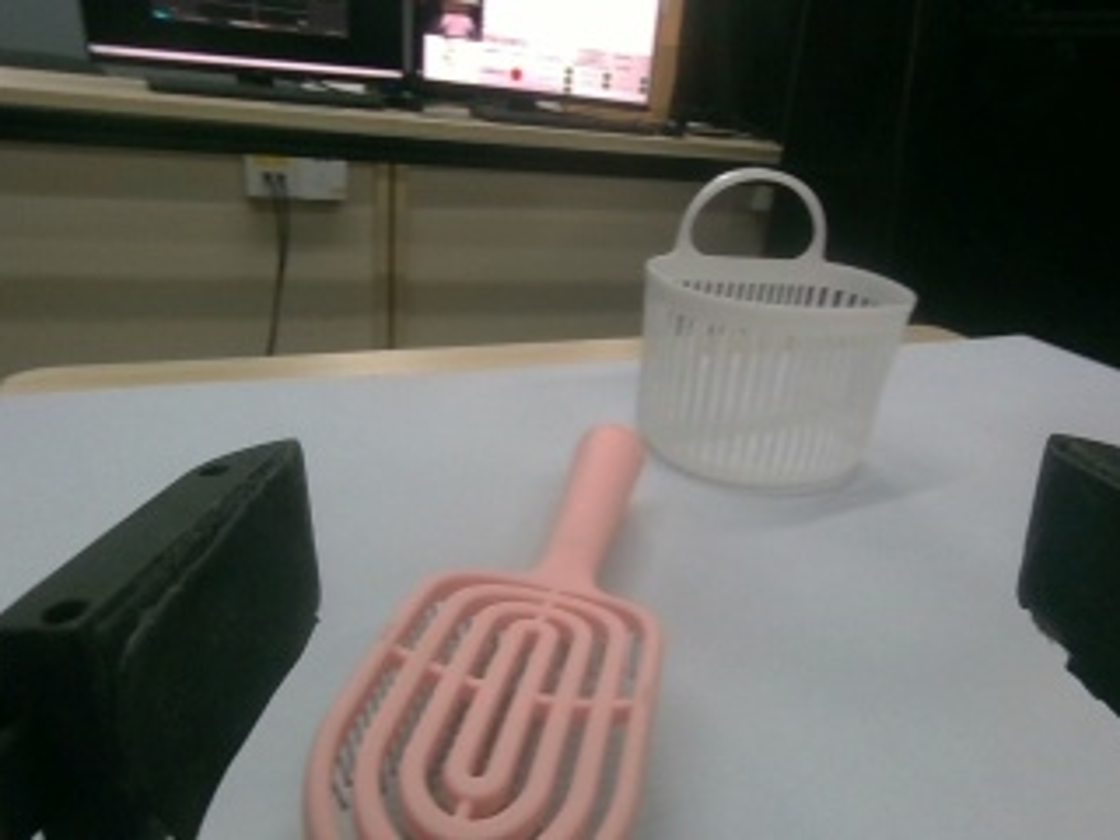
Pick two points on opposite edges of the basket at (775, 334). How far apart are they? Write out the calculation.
Real size ~ 12.5 cm
Edge pixels: (647, 291), (888, 376)
Apparent size = sqrt((888 - 647)**2 + (376 - 291)**2) = 256 px
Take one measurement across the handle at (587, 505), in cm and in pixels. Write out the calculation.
Real size ~ 2.3 cm
Edge pixels: (565, 497), (621, 517)
Apparent size = sqrt((621 - 565)**2 + (517 - 497)**2) = 59 px
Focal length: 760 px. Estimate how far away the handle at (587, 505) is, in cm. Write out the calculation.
Distance from the camera = focal length * real size / apparent size = 760 * 2.3 / 59 = 29.6 cm
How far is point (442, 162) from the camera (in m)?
1.472
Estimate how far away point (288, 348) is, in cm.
148.7
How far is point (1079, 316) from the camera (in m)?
1.284
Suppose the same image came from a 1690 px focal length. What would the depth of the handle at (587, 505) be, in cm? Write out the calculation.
Distance from the camera = focal length * real size / apparent size = 1690 * 2.3 / 59 = 65.9 cm
